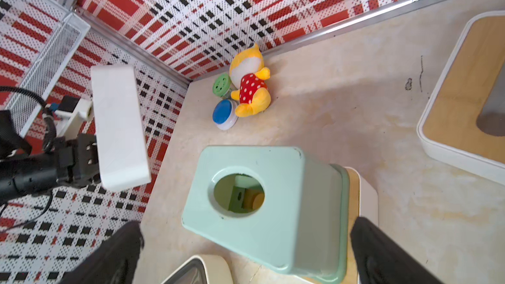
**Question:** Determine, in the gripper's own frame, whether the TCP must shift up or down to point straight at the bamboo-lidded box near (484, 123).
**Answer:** down

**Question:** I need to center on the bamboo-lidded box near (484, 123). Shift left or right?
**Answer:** right

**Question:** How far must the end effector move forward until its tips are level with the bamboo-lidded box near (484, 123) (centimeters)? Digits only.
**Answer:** 15.5

